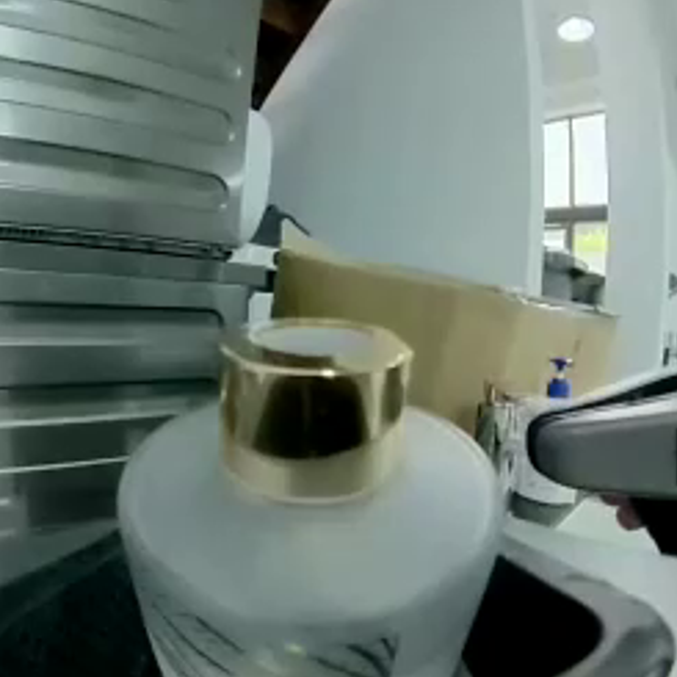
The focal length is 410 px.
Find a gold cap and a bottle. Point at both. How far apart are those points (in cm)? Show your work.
Gold cap: pixel (313, 391), depth: about 6.0 cm
Bottle: pixel (313, 529), depth: about 6.1 cm
Offset in the image plane: about 2.2 cm
Depth offset = 6.1 - 6.0 = 0.1 cm
Straight-line distance = sqrt(offset in the image plane^2 + depth offset^2) = sqrt(2.2^2 + 0.1^2) = 2.2 cm
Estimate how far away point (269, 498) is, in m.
0.066
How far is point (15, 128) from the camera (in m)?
0.373
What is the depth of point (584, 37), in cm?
361.2
